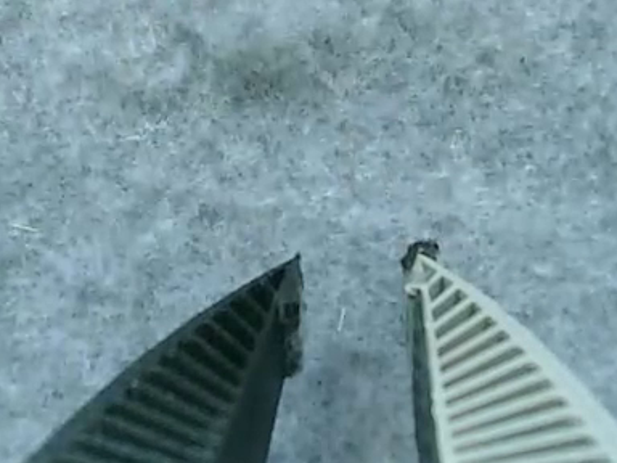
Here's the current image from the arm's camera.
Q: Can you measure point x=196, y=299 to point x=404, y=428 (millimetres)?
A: The distance is about 45 millimetres.
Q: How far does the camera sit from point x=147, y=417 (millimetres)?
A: I'd say 94 millimetres.
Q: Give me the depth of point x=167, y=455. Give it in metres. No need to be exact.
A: Roughly 0.09 metres from the viewpoint.
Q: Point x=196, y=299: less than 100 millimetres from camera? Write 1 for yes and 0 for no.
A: 0
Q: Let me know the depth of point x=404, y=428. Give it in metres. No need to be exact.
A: That's 0.13 metres.
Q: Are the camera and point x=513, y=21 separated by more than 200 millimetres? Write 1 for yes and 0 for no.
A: 0
